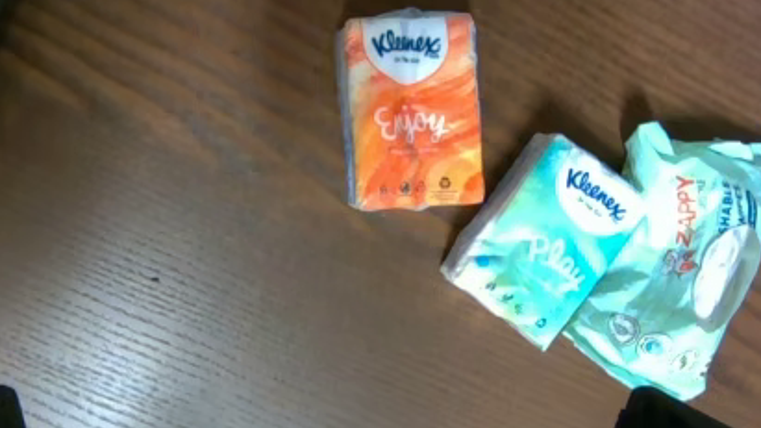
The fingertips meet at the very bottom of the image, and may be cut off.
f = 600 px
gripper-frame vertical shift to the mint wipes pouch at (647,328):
0.08 m down
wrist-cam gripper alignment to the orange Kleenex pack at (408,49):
0.04 m right, 0.03 m up
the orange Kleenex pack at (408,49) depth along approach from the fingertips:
0.16 m
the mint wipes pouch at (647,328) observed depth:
0.25 m
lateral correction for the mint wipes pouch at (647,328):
0.14 m right
